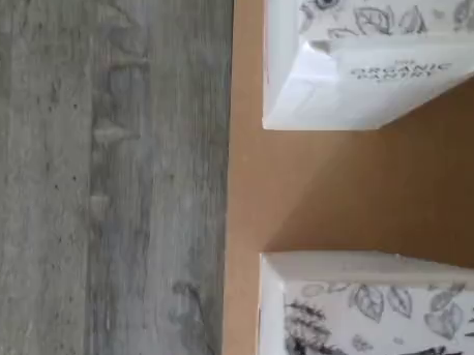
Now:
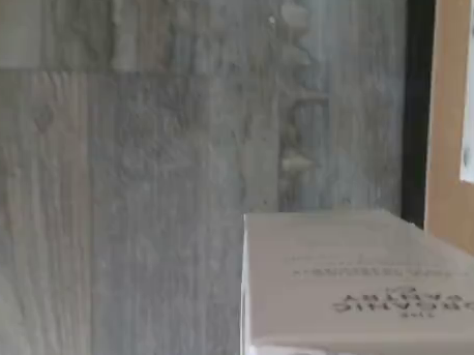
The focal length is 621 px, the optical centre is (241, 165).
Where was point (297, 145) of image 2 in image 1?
[113, 113]
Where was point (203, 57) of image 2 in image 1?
[7, 16]
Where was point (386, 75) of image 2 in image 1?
[212, 39]
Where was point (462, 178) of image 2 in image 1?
[264, 123]
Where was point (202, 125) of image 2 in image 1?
[3, 90]
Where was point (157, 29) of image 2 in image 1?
out of view
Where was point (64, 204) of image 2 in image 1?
out of view
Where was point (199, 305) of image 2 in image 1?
out of view
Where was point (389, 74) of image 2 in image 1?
[215, 37]
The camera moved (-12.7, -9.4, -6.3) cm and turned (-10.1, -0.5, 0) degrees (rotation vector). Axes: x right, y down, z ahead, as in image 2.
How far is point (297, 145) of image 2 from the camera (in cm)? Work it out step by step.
Same point in image 1: (113, 113)
Lens distortion: small
Without the rotation = (113, 113) rotated by (10.1, 0.5, 0) degrees = (115, 0)
Parallax in x = 115 − 297 = -182 px
Pixels from centre = 115 − 241 = -126 px
Depth = (focal length × move right − pixels from centre × move ahead) / parallax = (621 × (-12.7) − (-126) × (-6.3)) / (-182) = (-7886.7 − 793.8) / (-182) = -8680.5 / (-182) = 47.7 cm
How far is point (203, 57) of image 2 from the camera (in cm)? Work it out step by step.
Same point in image 1: (7, 16)
Lens distortion: small
Without the rotation = (7, 16) rotated by (10.1, 0.5, 0) degrees = (-1, -105)
Parallax in x = -1 − 203 = -204 px
Pixels from centre = -1 − 241 = -242 px
Depth = (focal length × move right − pixels from centre × move ahead) / parallax = (621 × (-12.7) − (-242) × (-6.3)) / (-204) = (-7886.7 − 1524.6) / (-204) = -9411.3 / (-204) = 46.1 cm
